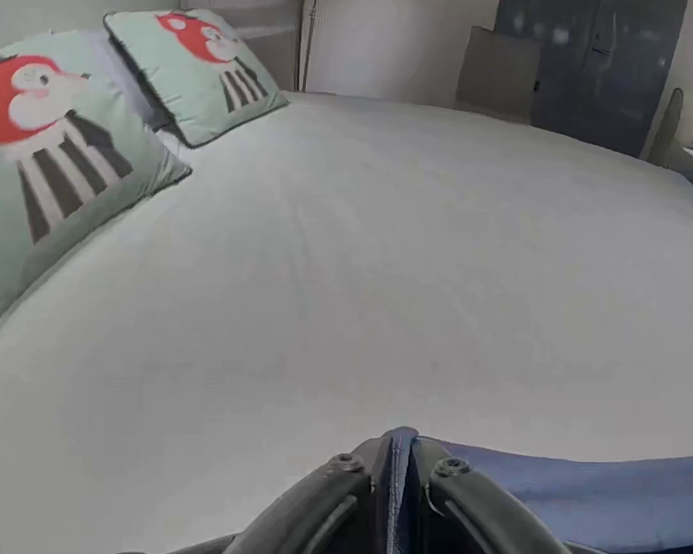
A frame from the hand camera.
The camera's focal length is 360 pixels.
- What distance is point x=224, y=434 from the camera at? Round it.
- Its depth is about 23 centimetres.
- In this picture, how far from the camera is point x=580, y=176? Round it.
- 69 centimetres.
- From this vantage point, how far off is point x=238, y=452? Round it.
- Its depth is about 22 centimetres.
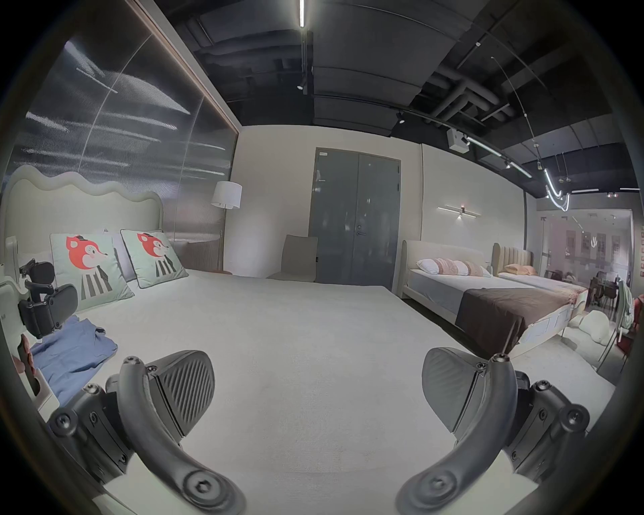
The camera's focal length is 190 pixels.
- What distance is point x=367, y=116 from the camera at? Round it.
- Its depth is about 234 centimetres.
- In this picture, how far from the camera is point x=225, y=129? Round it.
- 225 centimetres.
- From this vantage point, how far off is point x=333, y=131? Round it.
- Its depth is about 274 centimetres.
